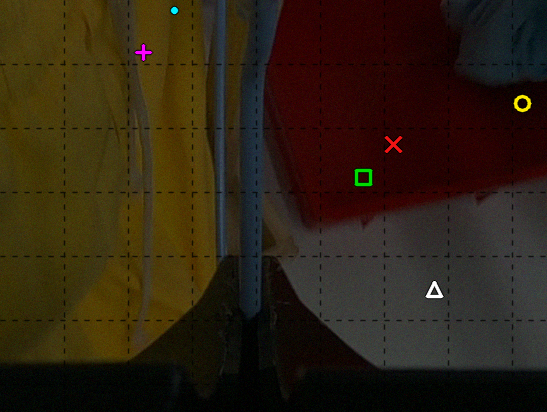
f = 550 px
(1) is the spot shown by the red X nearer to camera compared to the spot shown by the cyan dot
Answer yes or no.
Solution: No
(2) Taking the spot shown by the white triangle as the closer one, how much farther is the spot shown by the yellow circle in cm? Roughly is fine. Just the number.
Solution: 11
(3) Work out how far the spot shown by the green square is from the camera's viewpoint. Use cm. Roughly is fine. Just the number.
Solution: 60
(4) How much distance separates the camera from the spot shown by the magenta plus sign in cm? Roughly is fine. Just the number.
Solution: 32
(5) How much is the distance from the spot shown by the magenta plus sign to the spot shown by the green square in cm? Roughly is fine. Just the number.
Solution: 34
